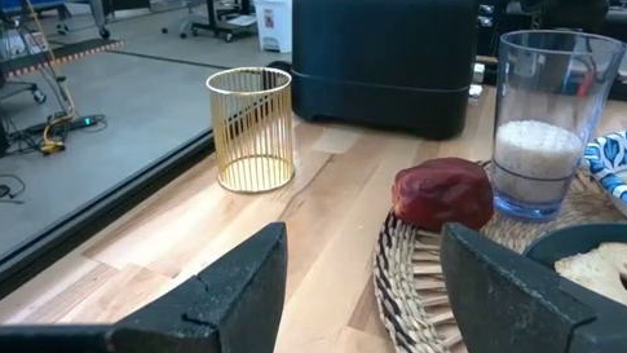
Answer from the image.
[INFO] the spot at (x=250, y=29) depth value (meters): 4.584
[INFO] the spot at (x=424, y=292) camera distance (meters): 0.287
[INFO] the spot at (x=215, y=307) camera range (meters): 0.064
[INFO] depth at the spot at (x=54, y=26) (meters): 4.313
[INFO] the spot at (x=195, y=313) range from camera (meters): 0.062
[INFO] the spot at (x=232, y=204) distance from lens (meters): 0.392
